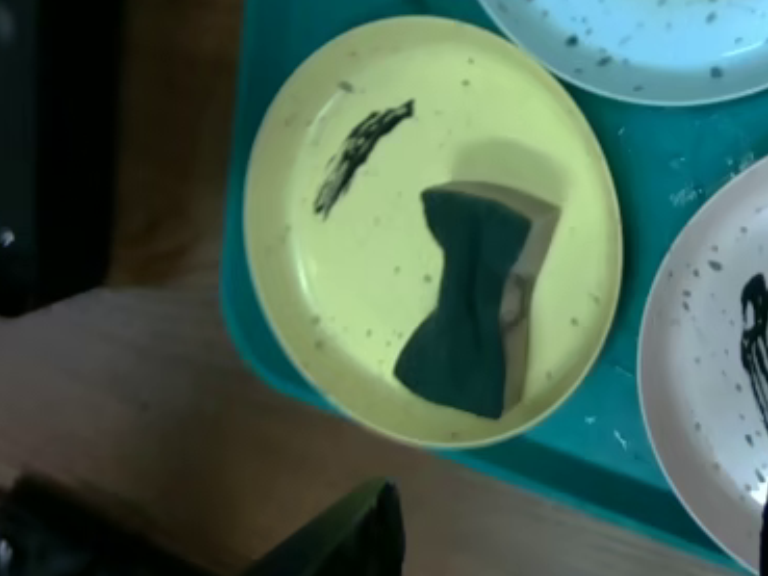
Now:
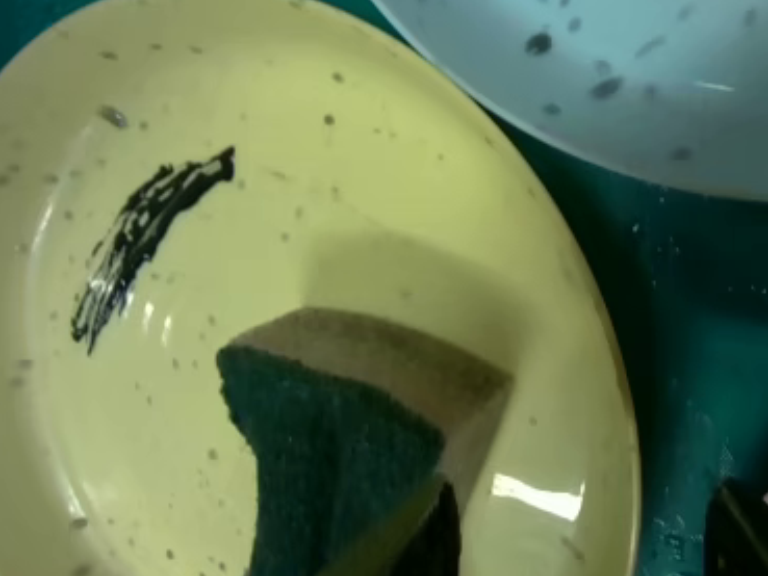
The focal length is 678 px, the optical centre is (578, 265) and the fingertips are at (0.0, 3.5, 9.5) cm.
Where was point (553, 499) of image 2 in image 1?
[582, 271]
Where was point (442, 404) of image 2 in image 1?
[527, 211]
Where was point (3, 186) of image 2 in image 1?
[287, 126]
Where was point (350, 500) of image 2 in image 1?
[486, 253]
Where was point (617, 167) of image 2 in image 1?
[610, 94]
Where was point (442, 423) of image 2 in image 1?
[530, 215]
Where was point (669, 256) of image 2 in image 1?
[636, 141]
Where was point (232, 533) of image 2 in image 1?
[406, 314]
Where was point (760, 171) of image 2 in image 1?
[673, 94]
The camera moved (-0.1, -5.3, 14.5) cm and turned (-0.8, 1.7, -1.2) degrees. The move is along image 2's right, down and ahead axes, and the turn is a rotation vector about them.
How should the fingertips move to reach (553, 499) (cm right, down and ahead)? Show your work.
Match in image 1: (582, 271)
Lens distortion: small
With the camera's turn undone = (582, 271) rotated by (0.8, -1.7, 1.2) degrees = (562, 261)
Disparity in y = 261 - 499 = -238 px
Pixels from centre = 261 - 265 = -4 px
Depth = (focal length * move down - pixels from centre * move ahead) / disparity = (678 * (-5.3) - (-4) * 14.5) / (-238) = (-3593.4 - (-58)) / (-238) = -3535.4 / (-238) = 14.9 cm
Right of the camera = (x - centre x) * depth / focal length = (553 - 578) * 14.9 / 678 = -0.5 cm
Down from the camera = (y - centre y) * depth / focal length = (499 - 265) * 14.9 / 678 = 5.1 cm
From the fingertips = (right, down, depth) - fingertips = (-0.5, 5.1, 14.9) - (0.0, 3.5, 9.5) = (-0.5, 1.6, 5.4) cm
Is that point where the fingertips would close? no
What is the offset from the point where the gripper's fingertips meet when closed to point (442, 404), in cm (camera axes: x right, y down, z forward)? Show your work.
Match in image 1: (527, 211)
Lens distortion: small
With the camera's turn undone = (527, 211) rotated by (0.8, -1.7, 1.2) degrees = (508, 200)
Disparity in y = 200 - 404 = -204 px
Pixels from centre = 200 - 265 = -65 px
Depth = (focal length * move down - pixels from centre * move ahead) / disparity = (678 * (-5.3) - (-65) * 14.5) / (-204) = (-3593.4 - (-942.5)) / (-204) = -2650.9 / (-204) = 13.0 cm
Right of the camera = (x - centre x) * depth / focal length = (442 - 578) * 13.0 / 678 = -2.6 cm
Down from the camera = (y - centre y) * depth / focal length = (404 - 265) * 13.0 / 678 = 2.7 cm
From the fingertips = (right, down, depth) - fingertips = (-2.6, 2.7, 13.0) - (0.0, 3.5, 9.5) = (-2.6, -0.8, 3.5) cm
Is that point where the fingertips would close? no
